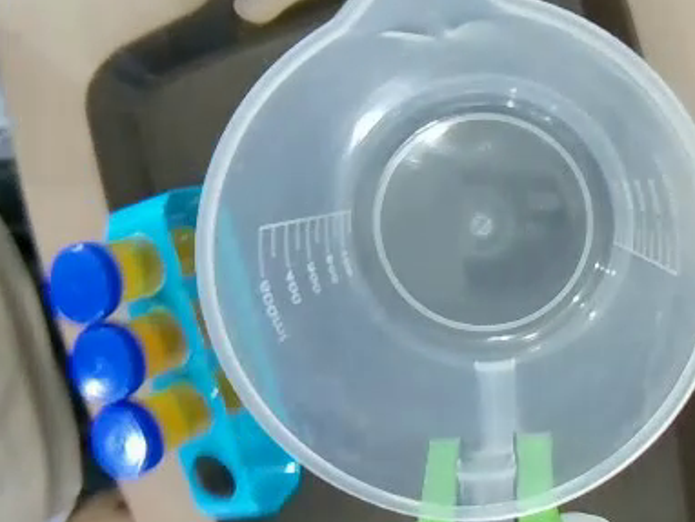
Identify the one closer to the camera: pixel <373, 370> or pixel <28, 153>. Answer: pixel <373, 370>
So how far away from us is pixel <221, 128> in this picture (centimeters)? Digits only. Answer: 35.9
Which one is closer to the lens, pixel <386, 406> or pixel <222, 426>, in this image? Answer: pixel <386, 406>
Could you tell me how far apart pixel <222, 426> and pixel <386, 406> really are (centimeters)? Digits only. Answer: 19.8
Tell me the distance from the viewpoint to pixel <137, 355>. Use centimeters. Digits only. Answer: 27.1
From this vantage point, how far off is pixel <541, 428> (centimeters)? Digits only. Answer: 13.7
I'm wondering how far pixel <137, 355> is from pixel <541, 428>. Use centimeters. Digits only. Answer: 18.8
